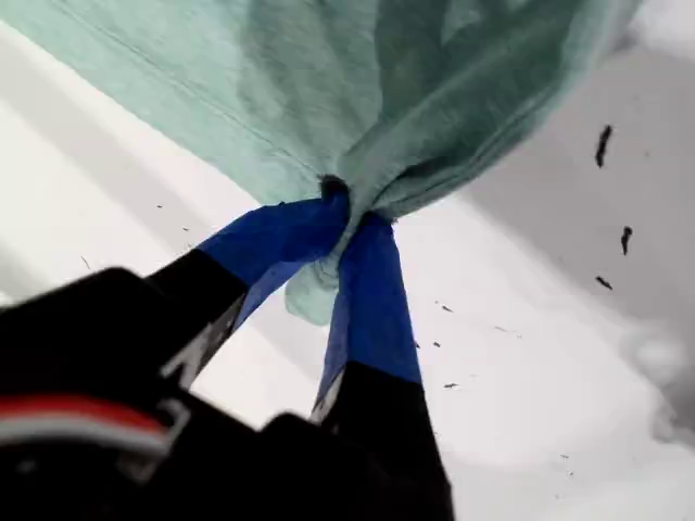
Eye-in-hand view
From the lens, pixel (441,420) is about 25 cm away.
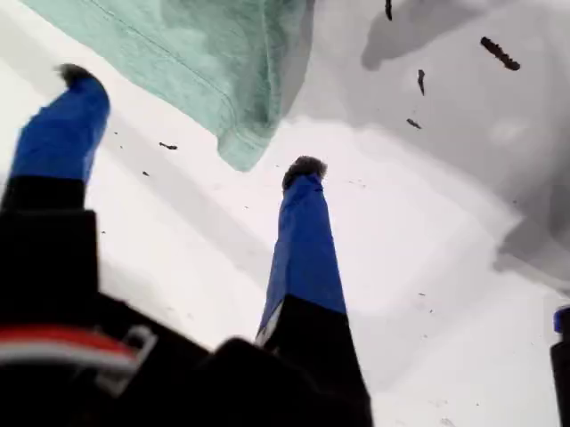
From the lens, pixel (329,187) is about 20 cm away.
